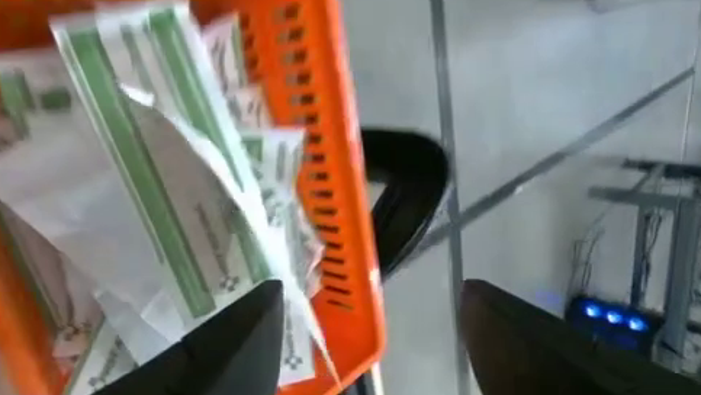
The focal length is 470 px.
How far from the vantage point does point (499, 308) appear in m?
0.088

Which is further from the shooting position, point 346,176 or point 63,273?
point 346,176

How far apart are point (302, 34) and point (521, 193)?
89.04 inches

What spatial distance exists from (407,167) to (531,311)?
0.154 meters

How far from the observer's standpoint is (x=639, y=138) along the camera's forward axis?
3.376 m

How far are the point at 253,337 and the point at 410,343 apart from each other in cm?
181.3

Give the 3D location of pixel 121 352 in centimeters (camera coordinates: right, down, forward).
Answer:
(-6.2, 4.2, 12.4)

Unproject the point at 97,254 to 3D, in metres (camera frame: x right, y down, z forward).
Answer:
(-0.063, 0.014, 0.113)

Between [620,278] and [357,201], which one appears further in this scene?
[620,278]

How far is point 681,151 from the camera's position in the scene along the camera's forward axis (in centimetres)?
410.6

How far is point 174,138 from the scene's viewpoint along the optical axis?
0.124 meters

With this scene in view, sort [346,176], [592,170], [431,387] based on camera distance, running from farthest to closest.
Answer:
[592,170] > [431,387] > [346,176]

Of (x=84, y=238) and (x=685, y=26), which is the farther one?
(x=685, y=26)

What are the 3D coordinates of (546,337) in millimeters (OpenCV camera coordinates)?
(31, 22, 75)

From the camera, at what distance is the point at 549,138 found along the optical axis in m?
2.383

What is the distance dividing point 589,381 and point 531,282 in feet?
8.696

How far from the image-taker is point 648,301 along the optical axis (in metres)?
3.068

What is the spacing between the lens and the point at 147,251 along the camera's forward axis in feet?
0.393

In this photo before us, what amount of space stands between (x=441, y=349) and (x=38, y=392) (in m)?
2.002

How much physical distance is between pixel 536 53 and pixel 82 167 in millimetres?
2318

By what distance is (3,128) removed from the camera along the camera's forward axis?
0.116 metres

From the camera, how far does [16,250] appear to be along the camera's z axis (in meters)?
0.109

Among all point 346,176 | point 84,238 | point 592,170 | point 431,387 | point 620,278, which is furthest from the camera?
point 620,278
